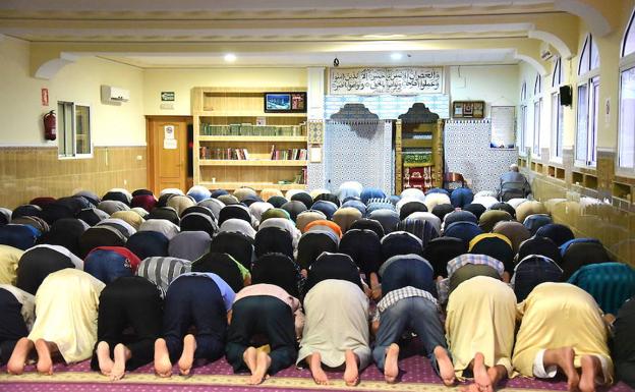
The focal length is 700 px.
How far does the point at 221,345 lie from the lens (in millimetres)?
4848

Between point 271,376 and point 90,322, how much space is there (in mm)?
1357

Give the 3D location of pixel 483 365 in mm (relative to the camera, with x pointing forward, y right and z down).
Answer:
(4406, 1044, 1060)

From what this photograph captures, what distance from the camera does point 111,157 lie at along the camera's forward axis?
43.3ft

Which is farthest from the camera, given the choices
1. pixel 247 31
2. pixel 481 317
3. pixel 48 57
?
pixel 48 57

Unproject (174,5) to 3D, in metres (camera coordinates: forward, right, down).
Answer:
(7.59, -1.55, -2.06)

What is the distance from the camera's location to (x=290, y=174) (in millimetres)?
14750

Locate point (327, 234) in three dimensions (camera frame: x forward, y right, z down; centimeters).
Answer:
(684, 9, 38)

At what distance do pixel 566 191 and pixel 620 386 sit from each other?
4733 mm

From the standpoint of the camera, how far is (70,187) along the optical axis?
11672 mm

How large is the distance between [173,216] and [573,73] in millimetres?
5225

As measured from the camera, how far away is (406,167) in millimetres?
14156

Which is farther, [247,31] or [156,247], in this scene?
[247,31]

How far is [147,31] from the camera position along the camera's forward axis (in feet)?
29.3

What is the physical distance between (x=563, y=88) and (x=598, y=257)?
3.32 metres

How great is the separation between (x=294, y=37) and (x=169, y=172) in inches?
231

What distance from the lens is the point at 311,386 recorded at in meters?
4.41

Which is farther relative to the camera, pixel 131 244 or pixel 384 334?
pixel 131 244

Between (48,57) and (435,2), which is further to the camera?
(48,57)

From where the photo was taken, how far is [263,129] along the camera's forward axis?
1443 centimetres

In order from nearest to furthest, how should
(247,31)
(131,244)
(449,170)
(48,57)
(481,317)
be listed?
1. (481,317)
2. (131,244)
3. (247,31)
4. (48,57)
5. (449,170)

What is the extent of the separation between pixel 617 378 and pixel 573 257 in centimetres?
182

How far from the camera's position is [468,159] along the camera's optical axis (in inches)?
544
